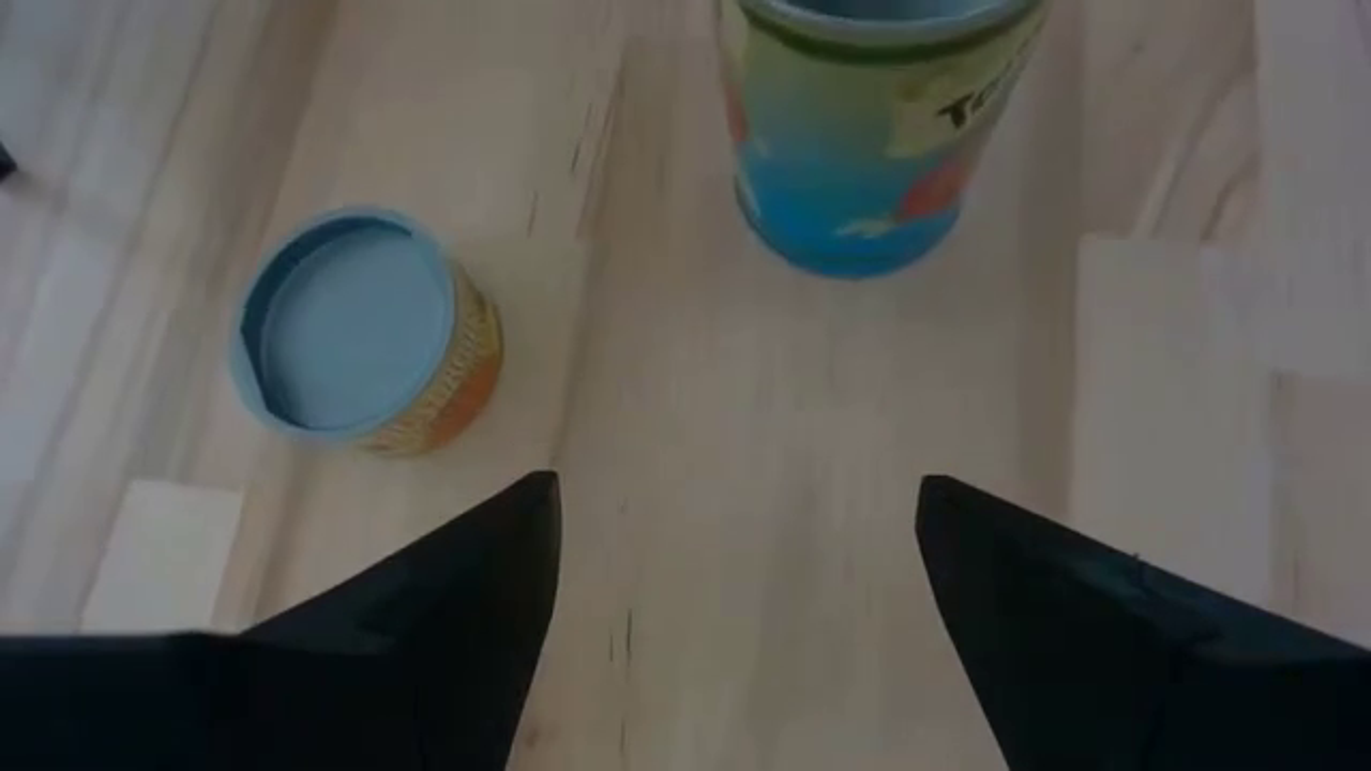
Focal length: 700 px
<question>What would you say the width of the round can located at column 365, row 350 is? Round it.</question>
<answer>3 inches</answer>
